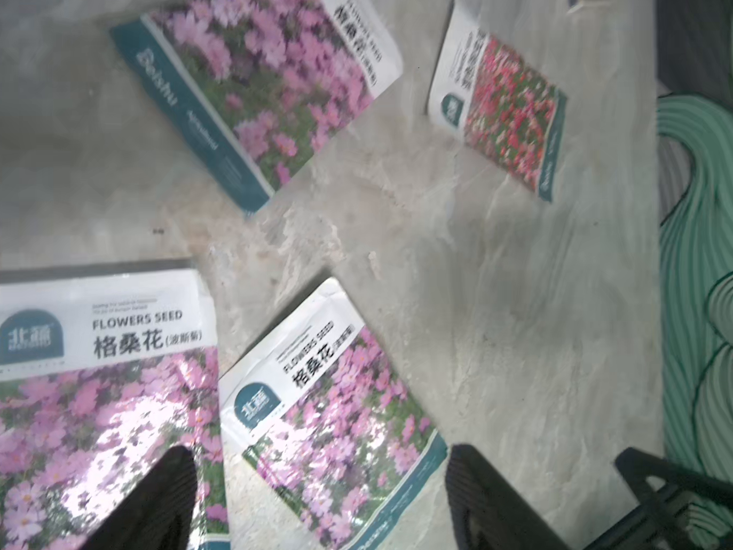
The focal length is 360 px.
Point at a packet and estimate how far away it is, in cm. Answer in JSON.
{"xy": [328, 425], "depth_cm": 25.0}
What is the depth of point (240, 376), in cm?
22.4
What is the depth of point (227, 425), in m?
0.221
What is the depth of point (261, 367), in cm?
23.0
